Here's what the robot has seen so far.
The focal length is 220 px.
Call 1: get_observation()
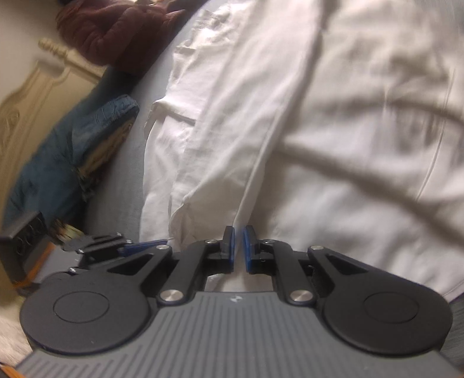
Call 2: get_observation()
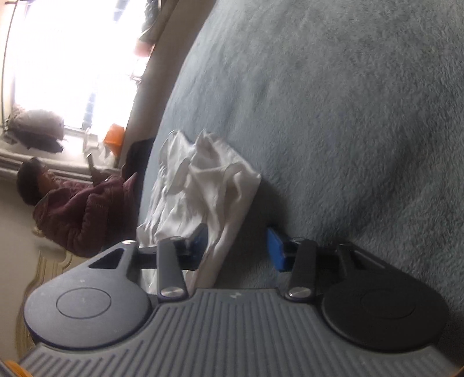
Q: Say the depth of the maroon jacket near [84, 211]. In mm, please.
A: 771 millimeters
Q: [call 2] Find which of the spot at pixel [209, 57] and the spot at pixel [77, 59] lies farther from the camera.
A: the spot at pixel [77, 59]
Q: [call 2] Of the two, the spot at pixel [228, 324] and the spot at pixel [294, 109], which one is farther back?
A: the spot at pixel [294, 109]
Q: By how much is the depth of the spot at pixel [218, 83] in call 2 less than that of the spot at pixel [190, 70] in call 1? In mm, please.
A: 100 millimeters
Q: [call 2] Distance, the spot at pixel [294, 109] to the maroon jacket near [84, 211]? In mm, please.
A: 960 millimeters
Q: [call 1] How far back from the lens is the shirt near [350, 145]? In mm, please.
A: 131 millimeters
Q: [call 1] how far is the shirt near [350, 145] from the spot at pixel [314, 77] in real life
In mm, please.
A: 76 millimeters
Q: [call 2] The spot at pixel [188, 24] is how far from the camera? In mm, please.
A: 1022 millimeters
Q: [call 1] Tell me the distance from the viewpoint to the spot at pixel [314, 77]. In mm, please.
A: 165 millimeters
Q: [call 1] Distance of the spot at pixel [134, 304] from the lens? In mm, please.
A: 52 millimeters
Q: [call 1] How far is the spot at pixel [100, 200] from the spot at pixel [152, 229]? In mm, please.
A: 401 millimeters
